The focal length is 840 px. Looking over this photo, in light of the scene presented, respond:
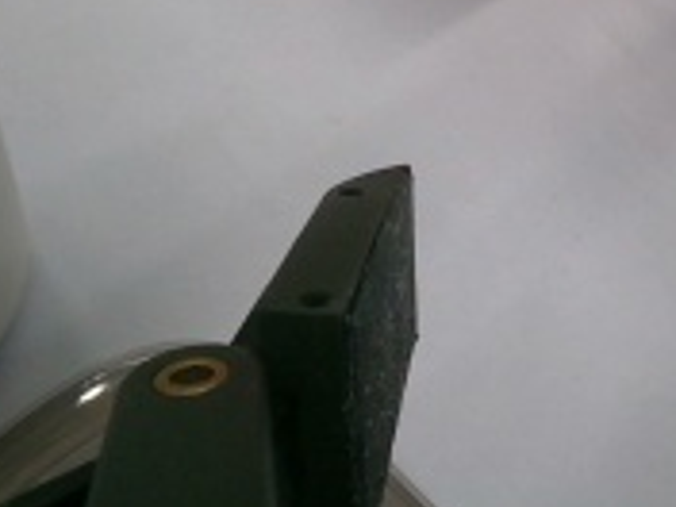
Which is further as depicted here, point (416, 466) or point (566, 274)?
point (566, 274)

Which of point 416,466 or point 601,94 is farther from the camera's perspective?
point 601,94

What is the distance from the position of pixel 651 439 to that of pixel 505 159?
7.5 cm

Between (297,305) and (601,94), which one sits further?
(601,94)

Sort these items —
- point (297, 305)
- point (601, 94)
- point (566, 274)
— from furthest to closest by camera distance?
point (601, 94) > point (566, 274) > point (297, 305)

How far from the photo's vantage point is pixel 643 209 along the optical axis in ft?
0.668

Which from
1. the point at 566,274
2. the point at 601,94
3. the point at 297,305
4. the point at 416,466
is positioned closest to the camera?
the point at 297,305

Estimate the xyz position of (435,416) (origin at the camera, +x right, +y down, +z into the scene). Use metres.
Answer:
(0.021, 0.034, 0.177)

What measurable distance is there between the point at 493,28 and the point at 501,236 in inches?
2.36

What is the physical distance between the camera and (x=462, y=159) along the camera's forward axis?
20.1cm

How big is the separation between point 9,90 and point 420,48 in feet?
0.303

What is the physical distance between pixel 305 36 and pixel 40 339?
9.0 centimetres

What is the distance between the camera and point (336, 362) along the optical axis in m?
0.077

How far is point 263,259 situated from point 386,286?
9.4 cm

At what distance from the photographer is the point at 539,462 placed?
0.177m

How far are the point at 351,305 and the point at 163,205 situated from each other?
0.377ft

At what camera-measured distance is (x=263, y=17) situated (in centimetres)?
20.7

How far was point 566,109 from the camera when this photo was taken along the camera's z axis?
8.31 inches

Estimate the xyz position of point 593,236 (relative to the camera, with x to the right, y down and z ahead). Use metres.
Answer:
(0.063, -0.004, 0.199)

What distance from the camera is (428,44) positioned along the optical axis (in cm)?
21.2

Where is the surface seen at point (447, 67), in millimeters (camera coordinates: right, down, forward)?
(28, -48, 211)

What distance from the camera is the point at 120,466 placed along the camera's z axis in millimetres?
67

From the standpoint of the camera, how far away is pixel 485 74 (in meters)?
0.211
